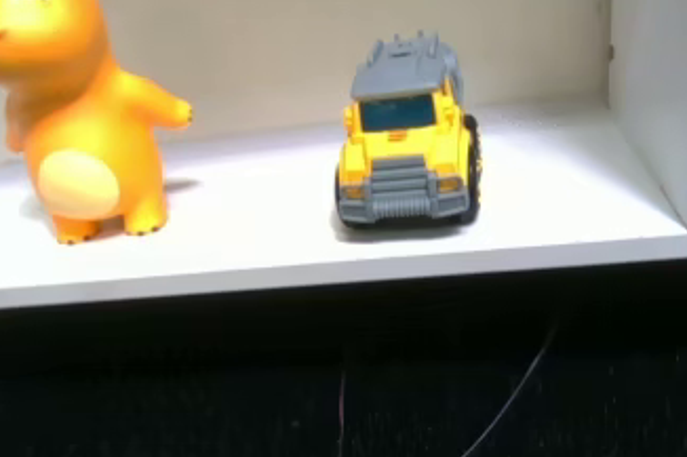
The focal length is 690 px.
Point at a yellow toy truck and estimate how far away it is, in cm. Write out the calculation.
Position in the image: (409, 169)
Edge pixels: (346, 130), (477, 130)
Apparent size = 477 - 346 = 131 px
True size ≈ 5.8 cm
Depth = focal length * true size / apparent size = 690 * 5.8 / 131 = 30.5 cm
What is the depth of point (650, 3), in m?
0.311
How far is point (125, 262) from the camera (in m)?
0.336
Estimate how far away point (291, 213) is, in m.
0.352
